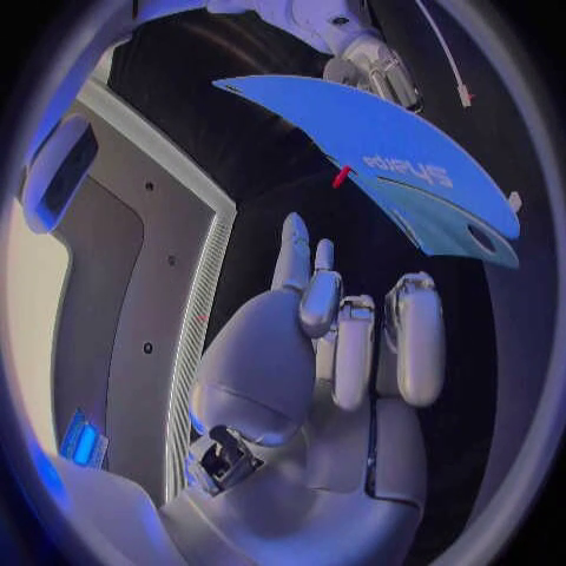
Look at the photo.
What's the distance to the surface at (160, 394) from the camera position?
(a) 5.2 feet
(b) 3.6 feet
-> b
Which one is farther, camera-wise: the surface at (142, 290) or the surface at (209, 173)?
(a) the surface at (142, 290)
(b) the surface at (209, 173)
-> b
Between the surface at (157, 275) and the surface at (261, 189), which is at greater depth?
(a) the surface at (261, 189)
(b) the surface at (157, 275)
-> a
